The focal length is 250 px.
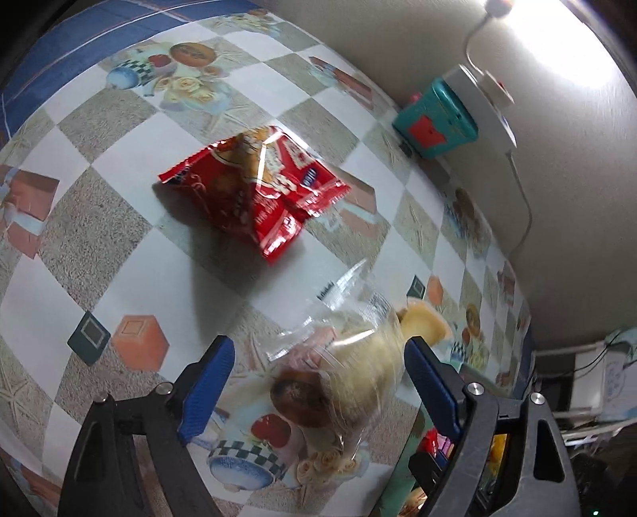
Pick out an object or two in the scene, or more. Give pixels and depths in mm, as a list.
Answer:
- pale round bun [358, 370]: 115 mm
- crumpled red foil snack bag [259, 190]: 101 mm

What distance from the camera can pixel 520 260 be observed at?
0.376 meters

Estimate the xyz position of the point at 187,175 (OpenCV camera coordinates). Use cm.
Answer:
(-7.0, -5.2, 11.0)

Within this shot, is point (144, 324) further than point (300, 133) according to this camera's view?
No

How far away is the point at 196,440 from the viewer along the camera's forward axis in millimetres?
100

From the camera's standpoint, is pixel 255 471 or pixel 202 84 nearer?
pixel 255 471

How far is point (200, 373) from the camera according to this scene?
0.080 m

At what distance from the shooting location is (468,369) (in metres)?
0.192

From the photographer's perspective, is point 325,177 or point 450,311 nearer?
point 325,177

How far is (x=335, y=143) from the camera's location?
0.633 ft

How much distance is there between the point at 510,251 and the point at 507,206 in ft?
0.366

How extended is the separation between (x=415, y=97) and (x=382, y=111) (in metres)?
0.049

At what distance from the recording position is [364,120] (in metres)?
0.225

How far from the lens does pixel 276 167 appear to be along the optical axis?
11.2 centimetres

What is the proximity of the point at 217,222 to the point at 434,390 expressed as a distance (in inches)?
5.15

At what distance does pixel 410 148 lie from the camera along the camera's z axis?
26.3 cm

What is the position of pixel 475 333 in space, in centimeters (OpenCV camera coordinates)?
(21.0, 7.9, 26.9)

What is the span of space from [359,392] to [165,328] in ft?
0.348
